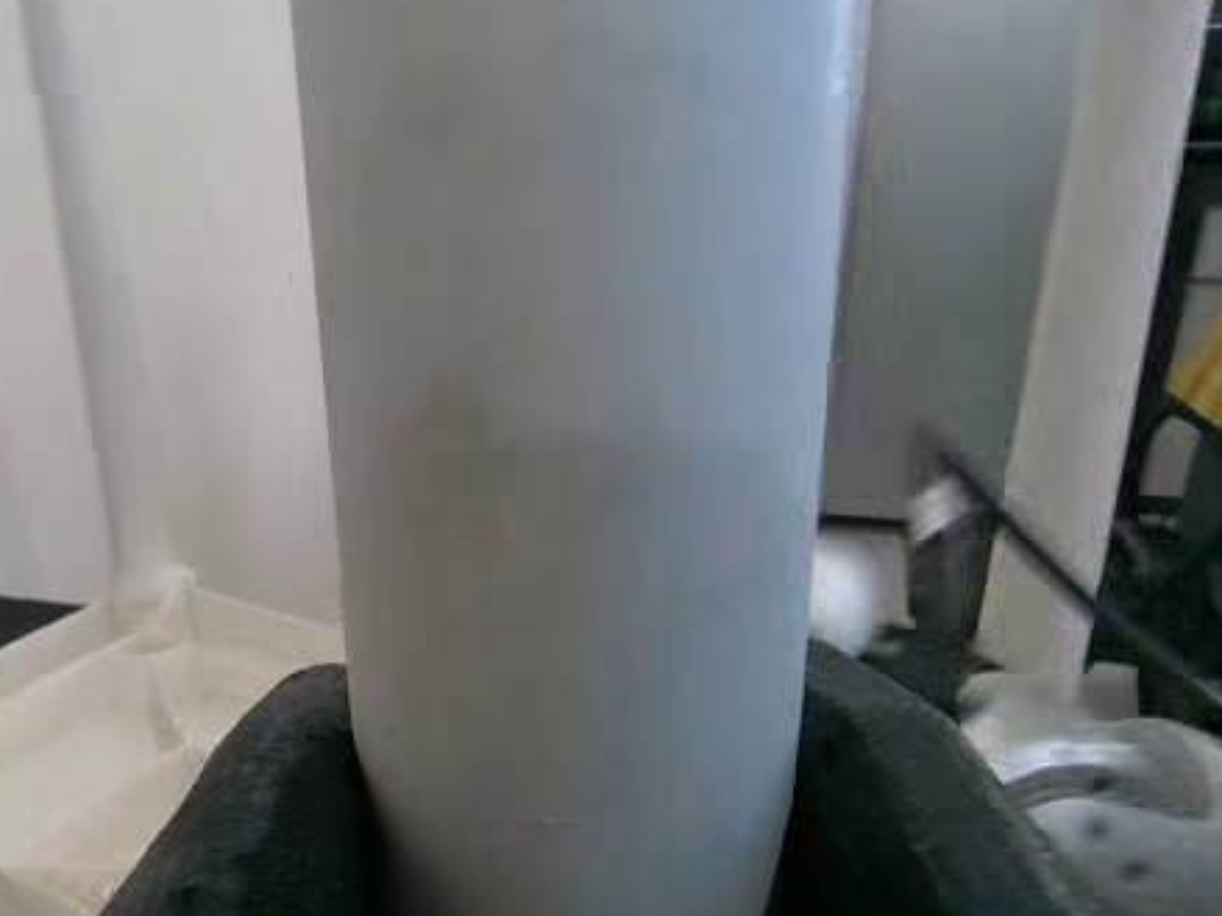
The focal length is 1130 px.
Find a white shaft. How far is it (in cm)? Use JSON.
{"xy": [577, 123], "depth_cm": 5.8}
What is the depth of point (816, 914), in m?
0.073
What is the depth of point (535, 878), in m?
0.070
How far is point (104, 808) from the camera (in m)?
0.429
